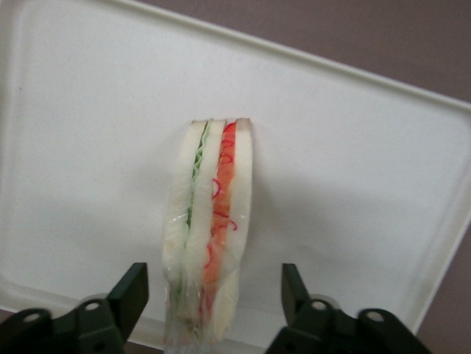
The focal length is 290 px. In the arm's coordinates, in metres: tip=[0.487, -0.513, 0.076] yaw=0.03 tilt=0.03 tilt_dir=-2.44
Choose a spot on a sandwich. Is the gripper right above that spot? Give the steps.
Sandwich: pixel (209, 236)
Going straight down, the gripper lands at: (216, 272)
Gap right in the picture ~ -0.003 m
Gap up in the picture ~ 0.020 m
Picture right, in the arm's axes = (cos(yaw), sin(yaw)) = (cos(0.03), sin(0.03)) = (1.000, 0.030)
Picture up, in the arm's axes = (-sin(yaw), cos(yaw)) = (-0.030, 1.000)
Move = gap right * picture right + gap up * picture up = -0.003 * (1.000, 0.030) + 0.020 * (-0.030, 1.000) = (-0.004, 0.020) m
New position = tip + move = (0.487, -0.513) + (-0.004, 0.020) = (0.483, -0.493) m
Distance to move = sqrt((-0.004)**2 + 0.020**2) = 0.02040 m
Lined up (within 0.02 m)? 0.02040 >= 0.02, so no
